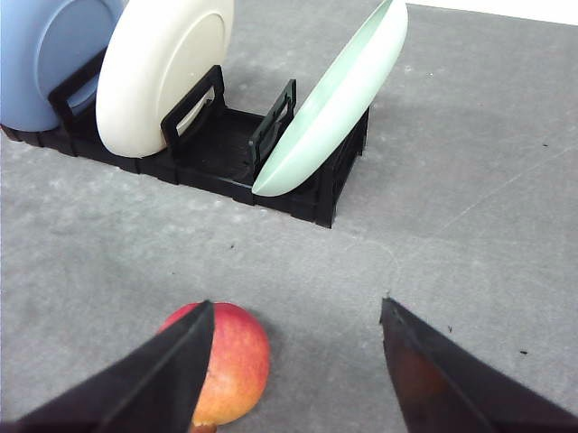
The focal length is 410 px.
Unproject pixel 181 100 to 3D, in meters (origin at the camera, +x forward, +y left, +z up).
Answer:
(0.381, 0.108, 0.107)

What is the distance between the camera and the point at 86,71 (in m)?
0.43

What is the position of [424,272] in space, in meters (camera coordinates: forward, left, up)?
(0.349, -0.109, -0.049)

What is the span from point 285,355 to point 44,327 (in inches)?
7.75

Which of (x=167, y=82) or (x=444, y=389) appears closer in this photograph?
(x=444, y=389)

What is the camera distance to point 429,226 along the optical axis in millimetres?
380

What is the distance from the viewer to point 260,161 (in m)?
0.39

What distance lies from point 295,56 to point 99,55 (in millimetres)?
253

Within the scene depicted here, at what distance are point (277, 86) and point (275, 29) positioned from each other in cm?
14.7

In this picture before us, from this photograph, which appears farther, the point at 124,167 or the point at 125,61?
the point at 124,167

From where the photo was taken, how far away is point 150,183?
42.9cm

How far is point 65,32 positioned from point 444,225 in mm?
400

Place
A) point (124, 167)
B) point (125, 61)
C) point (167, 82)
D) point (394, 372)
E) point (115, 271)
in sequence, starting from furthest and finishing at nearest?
point (124, 167) > point (115, 271) > point (167, 82) > point (125, 61) > point (394, 372)

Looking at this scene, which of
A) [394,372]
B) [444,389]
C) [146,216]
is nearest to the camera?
[444,389]

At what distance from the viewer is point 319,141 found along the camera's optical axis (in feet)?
0.90

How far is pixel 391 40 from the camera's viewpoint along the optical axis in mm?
269

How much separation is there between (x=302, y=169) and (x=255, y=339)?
121mm

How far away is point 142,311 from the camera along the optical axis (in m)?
0.34

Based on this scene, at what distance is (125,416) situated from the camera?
0.234 feet

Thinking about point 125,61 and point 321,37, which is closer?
point 125,61

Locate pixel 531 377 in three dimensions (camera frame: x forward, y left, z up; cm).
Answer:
(29.3, -16.7, -11.6)

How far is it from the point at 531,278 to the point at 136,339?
1.065 ft

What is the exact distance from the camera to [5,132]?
47.7 centimetres
